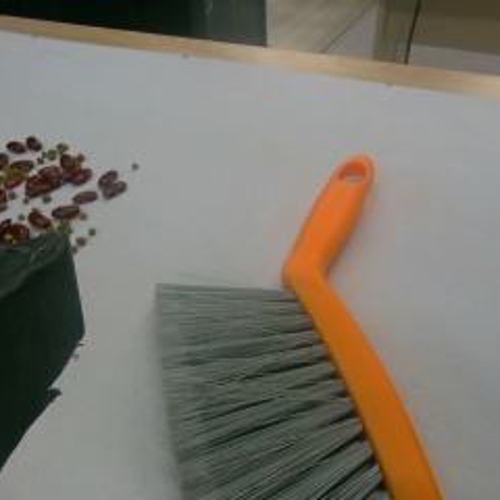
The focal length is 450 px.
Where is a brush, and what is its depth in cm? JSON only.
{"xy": [290, 423], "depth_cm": 15.9}
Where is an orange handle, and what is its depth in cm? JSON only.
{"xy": [401, 459], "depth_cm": 14.7}
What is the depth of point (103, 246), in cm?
24.1
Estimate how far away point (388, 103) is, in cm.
35.7
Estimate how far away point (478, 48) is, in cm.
129.0
